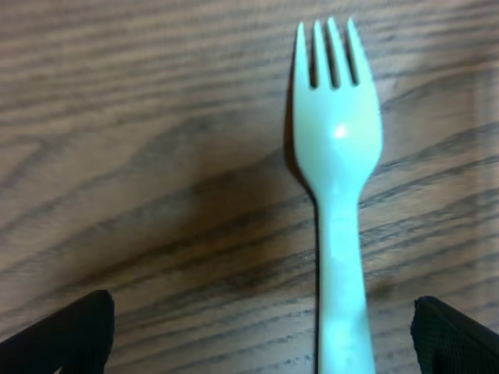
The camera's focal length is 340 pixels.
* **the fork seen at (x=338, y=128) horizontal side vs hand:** right
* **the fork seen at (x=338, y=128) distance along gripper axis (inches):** 1.2
